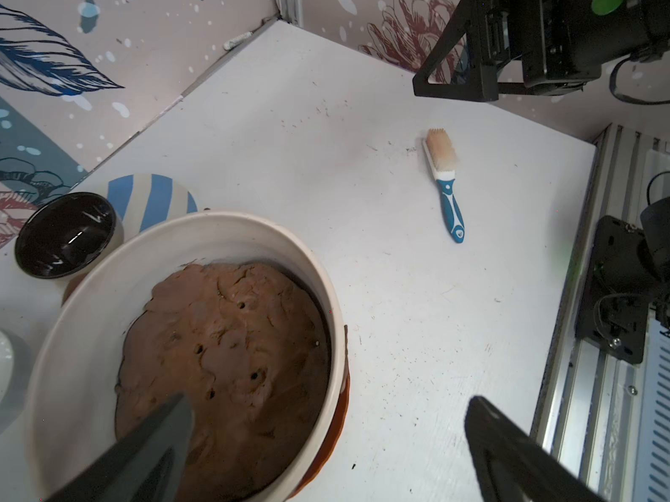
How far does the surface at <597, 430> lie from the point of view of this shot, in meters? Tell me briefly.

The range from the camera to the surface at <597, 430> is 0.327 meters.

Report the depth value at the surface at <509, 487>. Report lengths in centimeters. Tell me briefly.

In this image, the depth of the surface at <509, 487> is roughly 8.1 centimeters.

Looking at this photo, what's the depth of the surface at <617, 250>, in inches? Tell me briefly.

The camera is separated from the surface at <617, 250> by 16.3 inches.

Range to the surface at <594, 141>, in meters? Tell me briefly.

The surface at <594, 141> is at a depth of 0.572 meters.

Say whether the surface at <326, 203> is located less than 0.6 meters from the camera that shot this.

Yes.

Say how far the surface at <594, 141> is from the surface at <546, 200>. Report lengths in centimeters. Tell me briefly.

As the crow flies, the surface at <594, 141> to the surface at <546, 200> is 24.4 centimeters.

